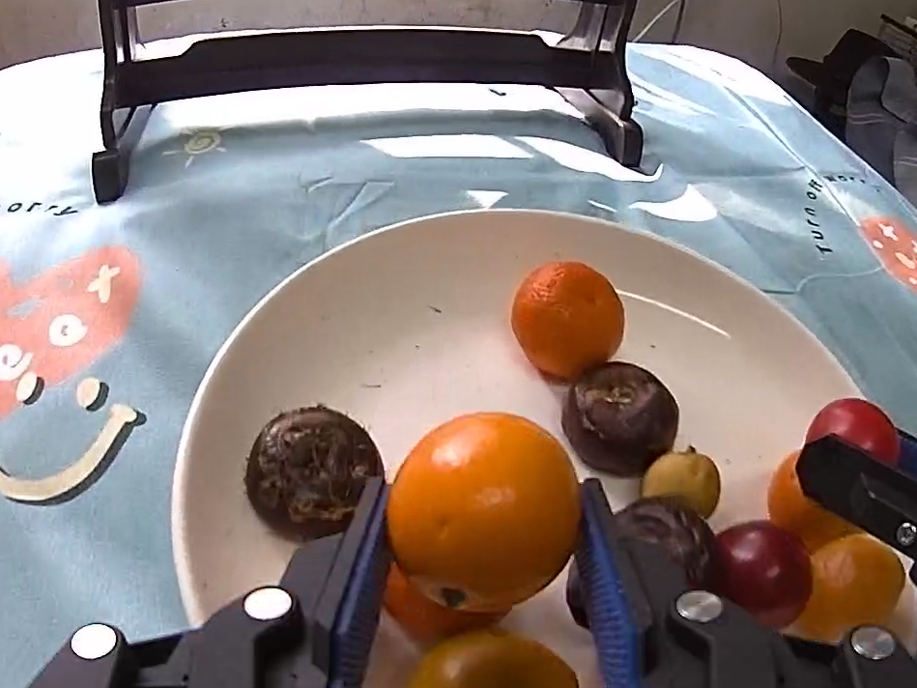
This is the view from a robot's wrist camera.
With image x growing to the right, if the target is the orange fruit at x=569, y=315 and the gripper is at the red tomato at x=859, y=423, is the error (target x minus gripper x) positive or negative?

Negative.

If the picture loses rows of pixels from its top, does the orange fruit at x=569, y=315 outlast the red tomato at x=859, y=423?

No.

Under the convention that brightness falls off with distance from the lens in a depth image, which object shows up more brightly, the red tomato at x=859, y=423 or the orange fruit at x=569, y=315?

The red tomato.

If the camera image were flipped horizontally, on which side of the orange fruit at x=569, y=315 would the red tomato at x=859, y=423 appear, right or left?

Left.

